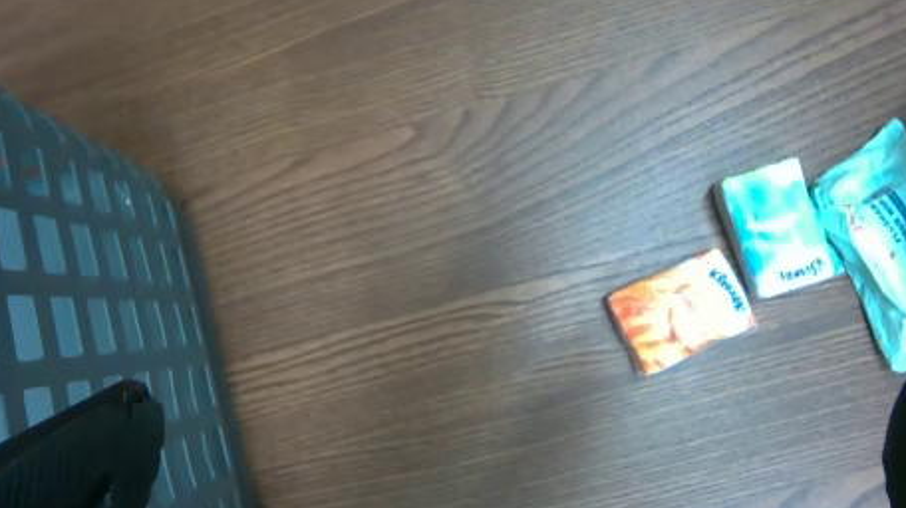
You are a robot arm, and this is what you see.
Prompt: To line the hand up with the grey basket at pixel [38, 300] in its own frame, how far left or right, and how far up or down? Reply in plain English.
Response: In the tool frame, pointing the fingers straight at the grey basket at pixel [38, 300] calls for a shift of 7.3 inches to the left and 3.1 inches down.

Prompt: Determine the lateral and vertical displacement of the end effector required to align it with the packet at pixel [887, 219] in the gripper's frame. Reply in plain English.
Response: The sideways and vertical offset from the gripper's axis to the packet at pixel [887, 219] is 8.9 inches to the right and 4.3 inches down.

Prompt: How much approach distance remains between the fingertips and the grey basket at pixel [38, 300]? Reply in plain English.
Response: Along the tool axis, the grey basket sits beyond the tool tip by 5.4 inches.

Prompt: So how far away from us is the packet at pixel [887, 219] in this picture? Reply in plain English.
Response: The depth of the packet at pixel [887, 219] is 14.8 inches.

